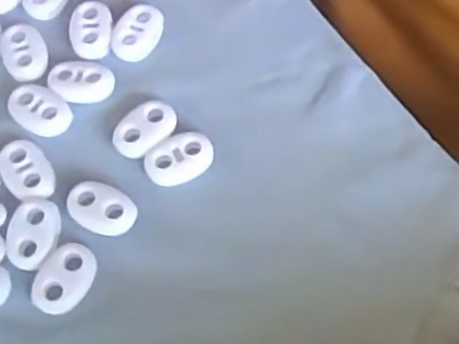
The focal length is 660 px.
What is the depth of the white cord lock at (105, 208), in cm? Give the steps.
Opposite edges: (67, 208), (137, 209)
Actual size ≈ 2.2 cm
Size in pixels = √((137 − 67)² + (209 − 208)²) = 70 px
Distance = focal length × actual size ÷ size in pixels = 660 × 2.2 ÷ 70 = 20.7 cm
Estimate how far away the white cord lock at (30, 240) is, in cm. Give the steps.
Opposite edges: (33, 200), (33, 271)
Actual size ≈ 2.1 cm
Size in pixels = 271 − 200 = 71 px
Distance = focal length × actual size ÷ size in pixels = 660 × 2.1 ÷ 71 = 19.5 cm
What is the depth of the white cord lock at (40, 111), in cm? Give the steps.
Opposite edges: (8, 111), (72, 111)
Actual size ≈ 2.1 cm
Size in pixels = 72 − 8 = 64 px
Distance = focal length × actual size ÷ size in pixels = 660 × 2.1 ÷ 64 = 21.7 cm
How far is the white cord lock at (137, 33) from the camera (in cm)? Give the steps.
Opposite edges: (136, 4), (136, 62)
Actual size ≈ 2.0 cm
Size in pixels = 62 − 4 = 58 px
Distance = focal length × actual size ÷ size in pixels = 660 × 2.0 ÷ 58 = 22.8 cm
